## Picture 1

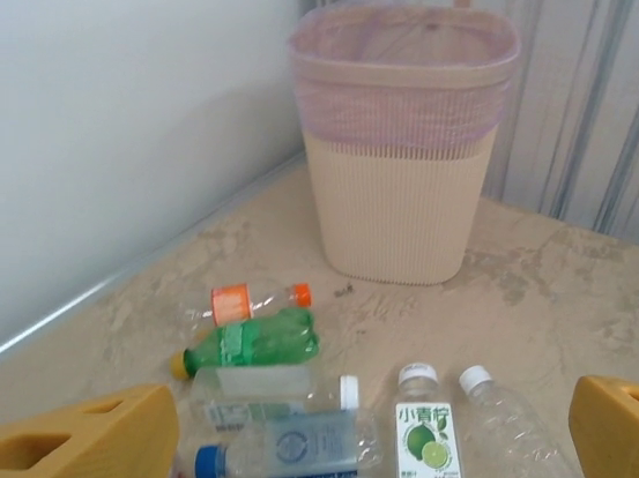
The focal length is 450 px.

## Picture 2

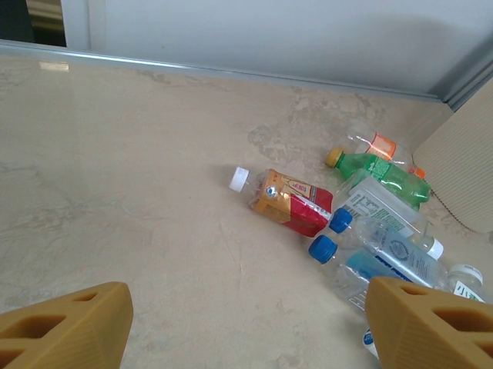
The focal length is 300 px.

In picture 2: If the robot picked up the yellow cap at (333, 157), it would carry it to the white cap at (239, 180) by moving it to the left in the frame.
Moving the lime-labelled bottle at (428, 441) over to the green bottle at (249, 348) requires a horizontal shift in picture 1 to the left.
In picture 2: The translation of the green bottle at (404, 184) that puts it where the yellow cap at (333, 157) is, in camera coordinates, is 10.1 centimetres to the left, 4.3 centimetres up and 3.0 centimetres forward.
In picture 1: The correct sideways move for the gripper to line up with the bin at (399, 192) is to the right.
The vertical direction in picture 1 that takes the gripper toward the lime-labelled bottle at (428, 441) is down.
